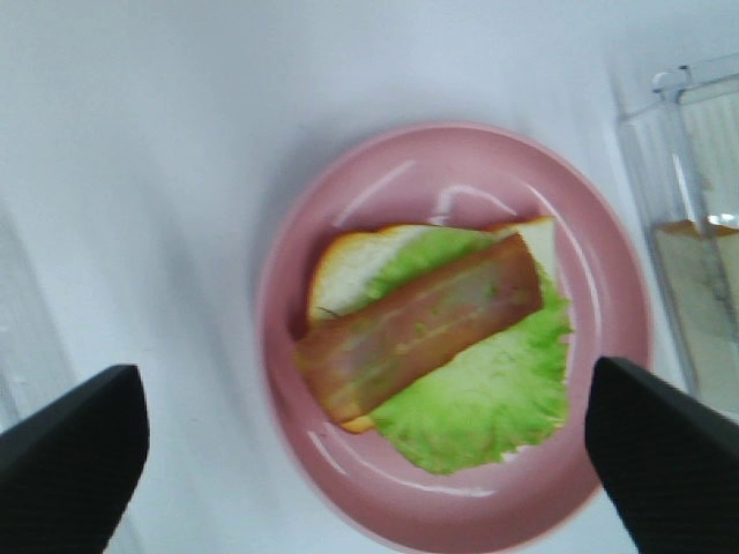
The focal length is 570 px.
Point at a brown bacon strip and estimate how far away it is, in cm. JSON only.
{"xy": [418, 323], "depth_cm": 25.9}
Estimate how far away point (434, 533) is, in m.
0.283
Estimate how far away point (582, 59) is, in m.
0.331
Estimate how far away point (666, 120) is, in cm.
34.3
